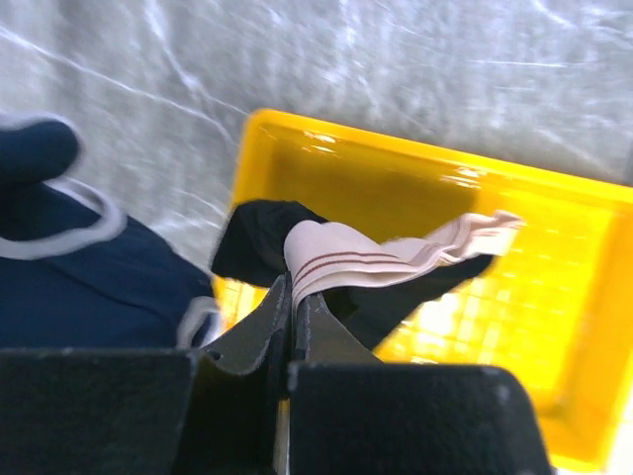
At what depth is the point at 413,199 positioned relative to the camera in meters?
0.378

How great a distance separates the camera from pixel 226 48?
1.239 ft

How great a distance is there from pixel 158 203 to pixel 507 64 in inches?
14.50

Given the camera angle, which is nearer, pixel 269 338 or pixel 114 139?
pixel 269 338

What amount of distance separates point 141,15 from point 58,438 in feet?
1.476

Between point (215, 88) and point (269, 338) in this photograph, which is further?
point (215, 88)

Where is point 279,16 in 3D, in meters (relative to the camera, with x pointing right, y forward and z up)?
(-0.034, 0.370, 0.216)

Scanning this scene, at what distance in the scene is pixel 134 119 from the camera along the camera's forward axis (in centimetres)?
39.2

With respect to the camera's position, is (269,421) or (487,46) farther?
(487,46)

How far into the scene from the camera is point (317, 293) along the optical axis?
12.4 cm

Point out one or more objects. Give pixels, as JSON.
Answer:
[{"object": "beige striped waistband", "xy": [346, 259]}]

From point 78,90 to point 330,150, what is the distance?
267 millimetres

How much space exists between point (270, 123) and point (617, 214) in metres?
0.333

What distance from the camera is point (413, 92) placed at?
0.369m

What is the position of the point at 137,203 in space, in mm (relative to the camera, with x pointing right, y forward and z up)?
(-185, 402, 38)

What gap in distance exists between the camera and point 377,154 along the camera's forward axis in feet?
1.211

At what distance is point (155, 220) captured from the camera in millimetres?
403

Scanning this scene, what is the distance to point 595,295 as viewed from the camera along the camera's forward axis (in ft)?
1.228
